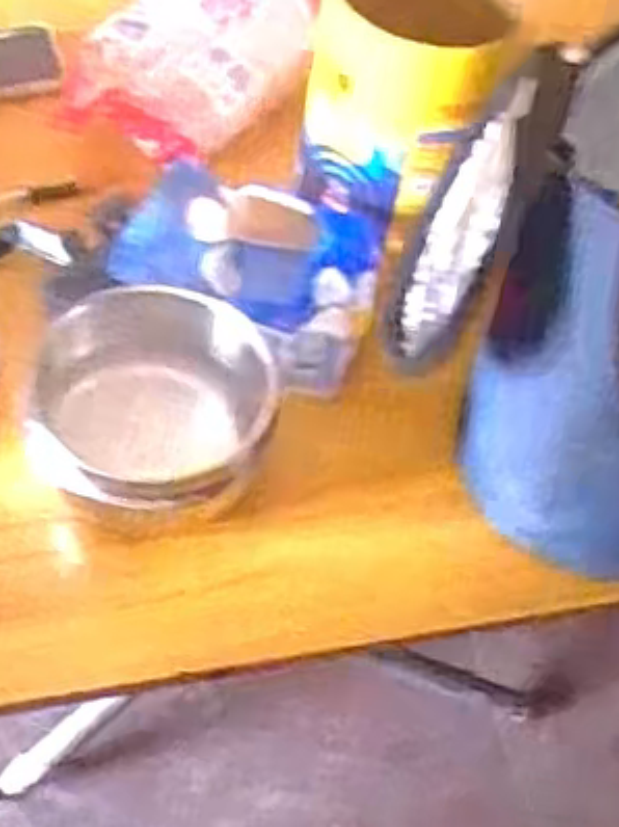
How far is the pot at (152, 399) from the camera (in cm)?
72.9
